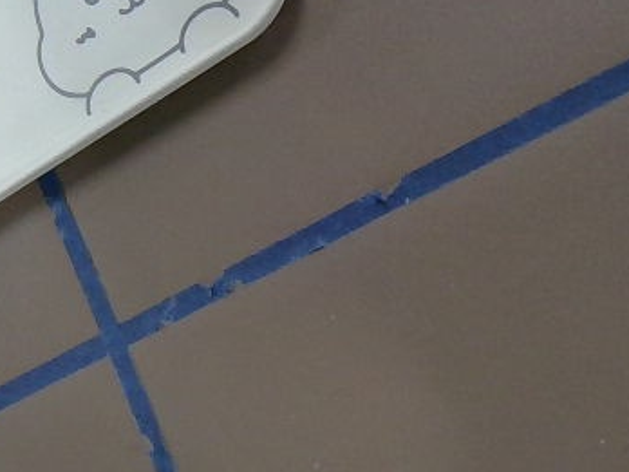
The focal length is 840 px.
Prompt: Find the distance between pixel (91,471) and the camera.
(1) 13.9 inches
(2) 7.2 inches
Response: 1

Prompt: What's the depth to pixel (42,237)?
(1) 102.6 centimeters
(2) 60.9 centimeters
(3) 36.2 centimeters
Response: 3

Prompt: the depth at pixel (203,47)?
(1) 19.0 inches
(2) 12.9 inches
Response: 2

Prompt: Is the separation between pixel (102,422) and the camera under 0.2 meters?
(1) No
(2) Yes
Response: 1

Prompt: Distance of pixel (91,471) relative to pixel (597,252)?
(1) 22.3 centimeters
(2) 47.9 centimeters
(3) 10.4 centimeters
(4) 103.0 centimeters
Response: 1

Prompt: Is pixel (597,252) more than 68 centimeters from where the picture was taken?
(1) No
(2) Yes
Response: 1

